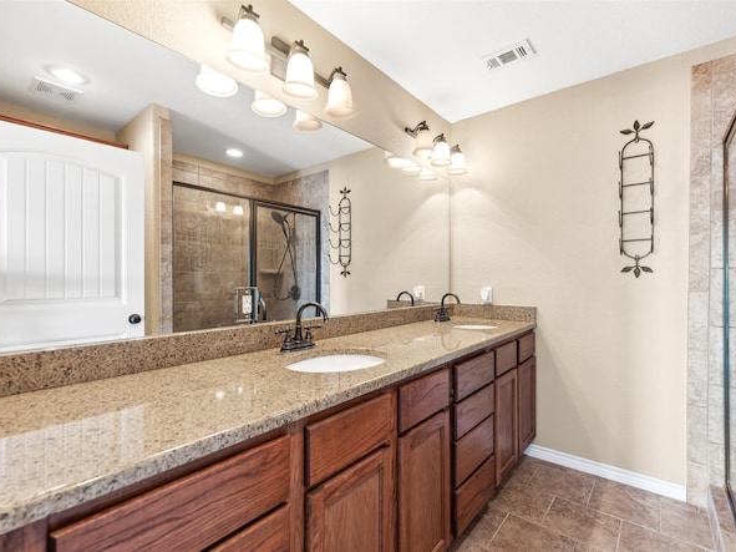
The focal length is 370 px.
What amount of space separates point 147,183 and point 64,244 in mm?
308

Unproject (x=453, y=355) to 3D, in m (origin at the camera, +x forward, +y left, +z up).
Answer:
(1.51, -0.35, -0.32)

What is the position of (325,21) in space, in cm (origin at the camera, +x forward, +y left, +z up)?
(181, 21, 125)

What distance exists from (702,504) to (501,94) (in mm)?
2592

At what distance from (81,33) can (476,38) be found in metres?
1.73

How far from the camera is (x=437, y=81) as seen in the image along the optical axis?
7.64 ft

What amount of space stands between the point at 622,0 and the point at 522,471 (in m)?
2.53

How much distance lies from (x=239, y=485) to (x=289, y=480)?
0.47ft

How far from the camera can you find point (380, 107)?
2240 millimetres

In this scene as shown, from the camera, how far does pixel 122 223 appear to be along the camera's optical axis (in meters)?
1.13

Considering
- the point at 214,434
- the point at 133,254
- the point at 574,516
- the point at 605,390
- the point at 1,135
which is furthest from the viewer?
the point at 605,390

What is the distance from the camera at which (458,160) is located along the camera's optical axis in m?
2.62

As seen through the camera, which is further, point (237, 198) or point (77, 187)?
point (237, 198)

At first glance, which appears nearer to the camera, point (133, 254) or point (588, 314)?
point (133, 254)

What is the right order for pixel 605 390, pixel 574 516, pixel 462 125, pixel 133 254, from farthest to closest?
pixel 462 125
pixel 605 390
pixel 574 516
pixel 133 254

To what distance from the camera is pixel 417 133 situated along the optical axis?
2400 millimetres

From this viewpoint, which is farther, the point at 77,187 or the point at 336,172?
the point at 336,172

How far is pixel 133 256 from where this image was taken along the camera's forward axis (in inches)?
45.9

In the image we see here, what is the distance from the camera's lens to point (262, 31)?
1.53 metres

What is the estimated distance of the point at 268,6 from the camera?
160cm

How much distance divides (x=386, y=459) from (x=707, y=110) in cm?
237

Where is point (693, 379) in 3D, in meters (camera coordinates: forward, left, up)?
(1.97, -1.72, -0.55)

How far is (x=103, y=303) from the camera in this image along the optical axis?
1.11 meters
